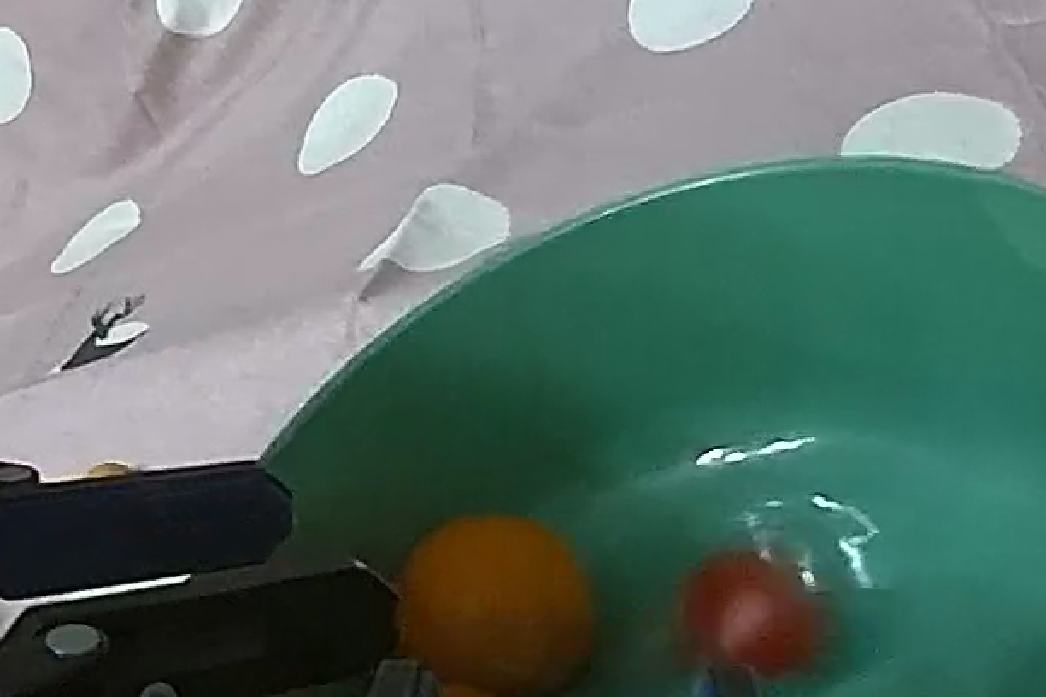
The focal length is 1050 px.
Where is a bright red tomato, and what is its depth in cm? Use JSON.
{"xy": [751, 615], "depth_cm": 20.4}
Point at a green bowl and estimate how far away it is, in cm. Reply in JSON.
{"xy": [940, 385], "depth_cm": 23.1}
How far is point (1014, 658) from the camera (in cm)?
20.3
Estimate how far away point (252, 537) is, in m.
0.176
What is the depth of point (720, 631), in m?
0.207
